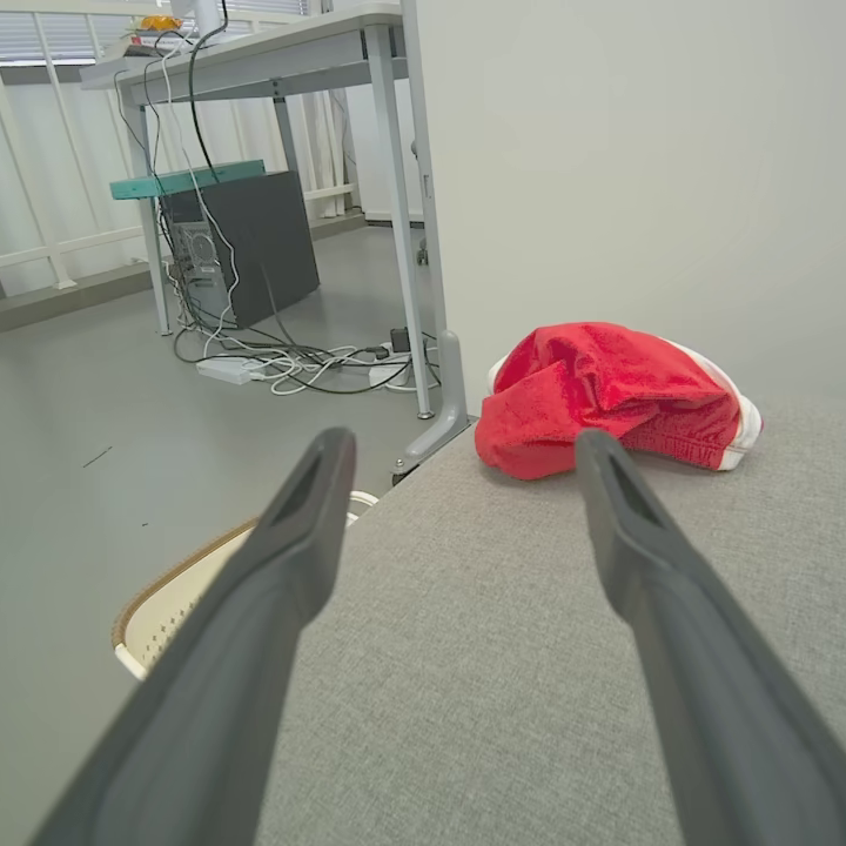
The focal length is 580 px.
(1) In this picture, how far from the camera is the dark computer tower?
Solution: 1828 millimeters
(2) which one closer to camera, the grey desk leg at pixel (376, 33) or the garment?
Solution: The garment
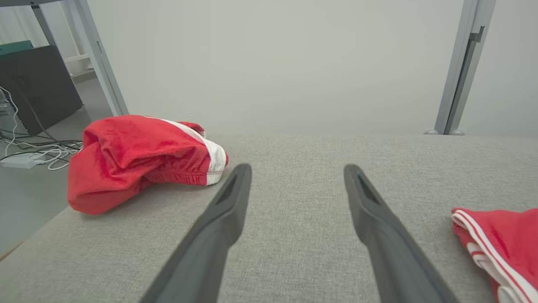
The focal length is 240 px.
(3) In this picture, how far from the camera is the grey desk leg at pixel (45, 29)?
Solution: 1445 millimeters
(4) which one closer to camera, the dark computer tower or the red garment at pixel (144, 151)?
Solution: The red garment
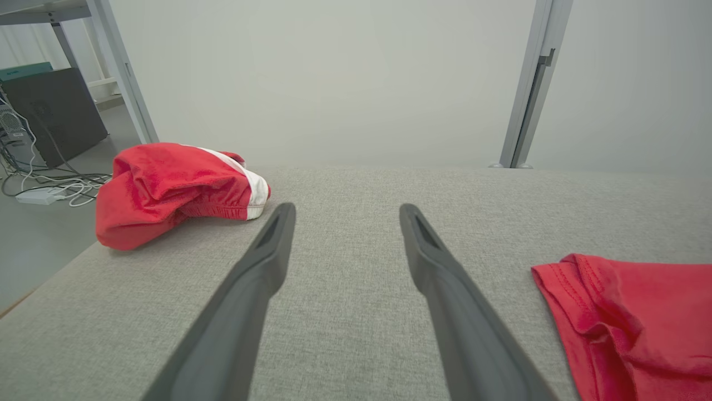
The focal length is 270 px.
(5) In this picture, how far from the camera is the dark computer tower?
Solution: 1314 millimeters
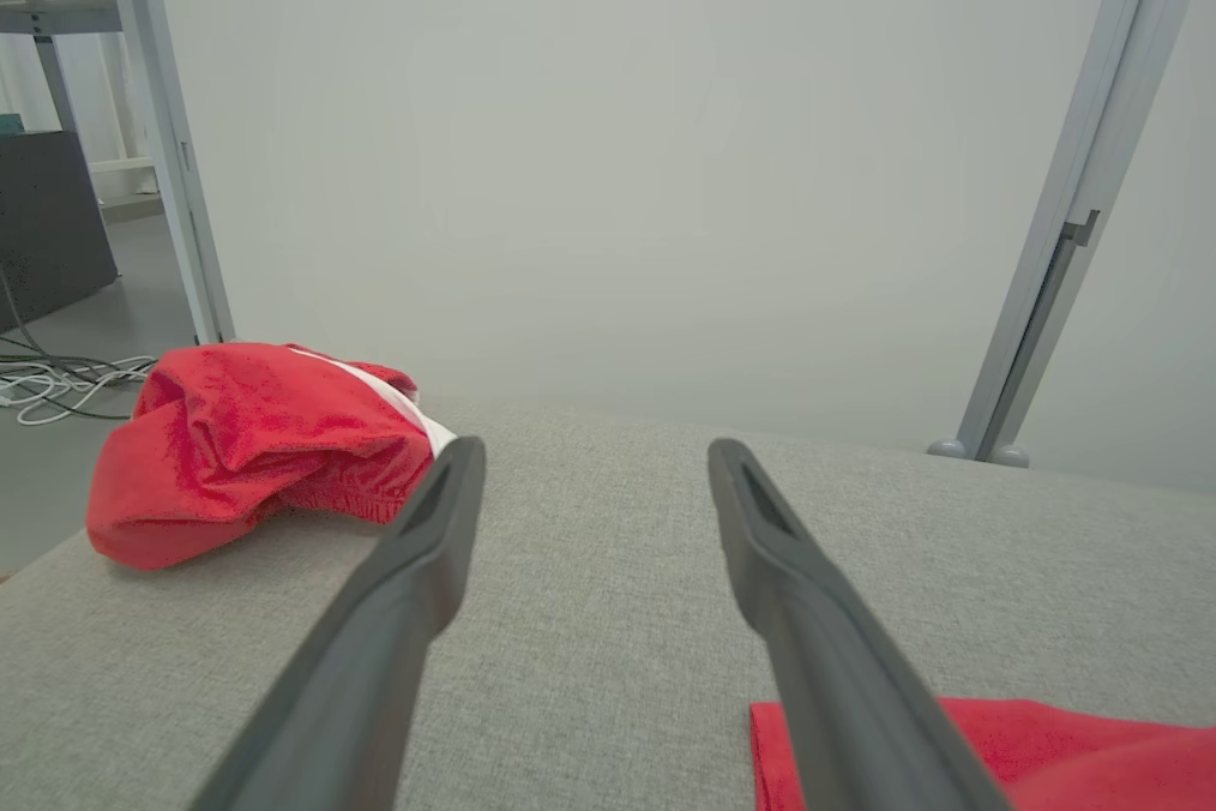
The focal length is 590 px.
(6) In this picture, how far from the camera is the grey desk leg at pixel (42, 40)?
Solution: 1402 millimeters
